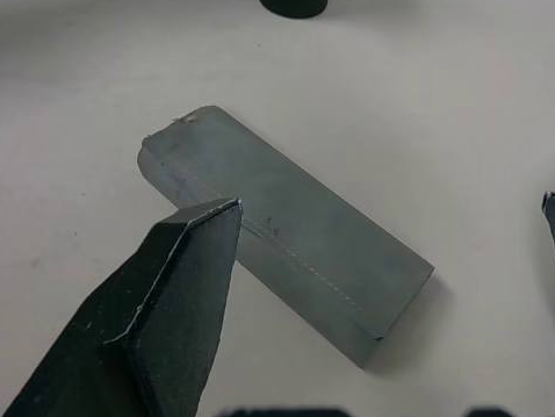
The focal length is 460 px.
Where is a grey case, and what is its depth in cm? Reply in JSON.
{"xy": [347, 275], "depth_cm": 20.0}
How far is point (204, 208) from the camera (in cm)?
9.3
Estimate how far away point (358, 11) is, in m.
0.376
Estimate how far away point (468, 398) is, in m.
0.201
